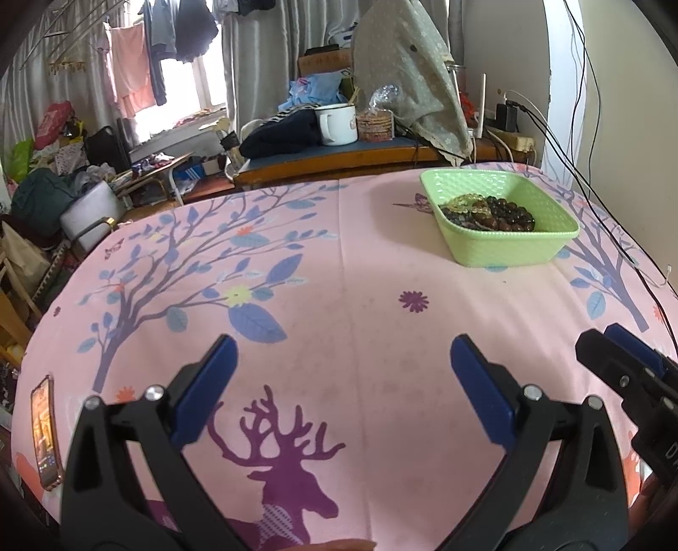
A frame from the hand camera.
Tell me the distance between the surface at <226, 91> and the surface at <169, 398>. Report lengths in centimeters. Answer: Looks like 178.3 centimeters.
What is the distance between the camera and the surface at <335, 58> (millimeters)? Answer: Its depth is about 1079 millimeters.
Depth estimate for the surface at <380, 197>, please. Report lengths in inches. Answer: Close to 15.5 inches.
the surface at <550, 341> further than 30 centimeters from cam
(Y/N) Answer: N
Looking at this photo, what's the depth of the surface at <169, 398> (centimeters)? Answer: Close to 6.2 centimeters.
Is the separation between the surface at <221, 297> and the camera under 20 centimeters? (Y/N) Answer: N
